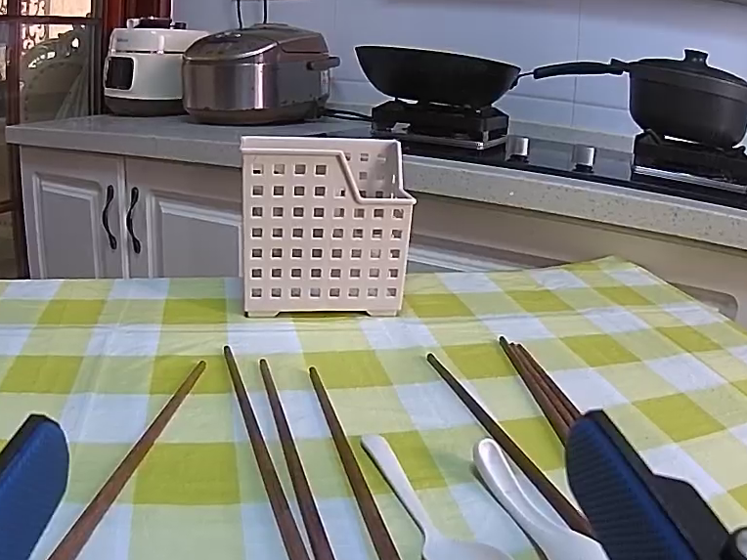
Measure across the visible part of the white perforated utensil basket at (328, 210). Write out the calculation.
Physical size ≈ 14.3 cm
Opposite edges: (241, 226), (409, 225)
Apparent size = √((409 - 241)² + (226 - 225)²) = 168 px
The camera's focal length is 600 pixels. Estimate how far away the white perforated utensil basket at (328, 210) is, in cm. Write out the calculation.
Distance from the camera = focal length · physical size / apparent size = 600 · 14.3 / 168 = 51.1 cm
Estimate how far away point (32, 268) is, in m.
1.385
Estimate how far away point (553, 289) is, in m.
0.624
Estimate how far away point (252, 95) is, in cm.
120.4
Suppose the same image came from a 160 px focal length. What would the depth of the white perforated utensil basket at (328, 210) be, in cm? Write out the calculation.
Distance from the camera = focal length · physical size / apparent size = 160 · 14.3 / 168 = 13.6 cm
